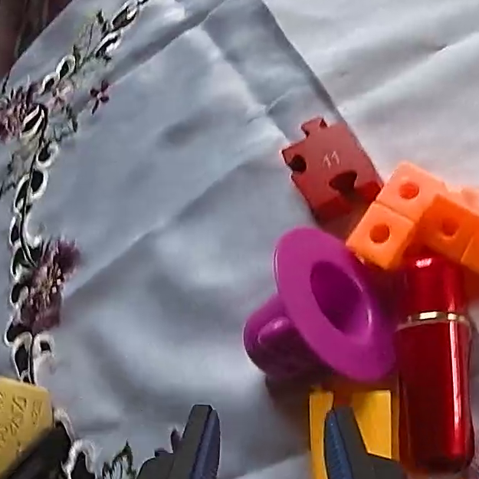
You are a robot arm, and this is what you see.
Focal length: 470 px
> A person stands across from the camera looking straight at it. To that person, is the red cylinder @ [431, 336] on the right or left side of the dark red puzzle block @ [333, 173]?
left
> If the photo were rotated 180 degrees, which side of the red cylinder @ [431, 336] would the dark red puzzle block @ [333, 173] be on, right or left?
right
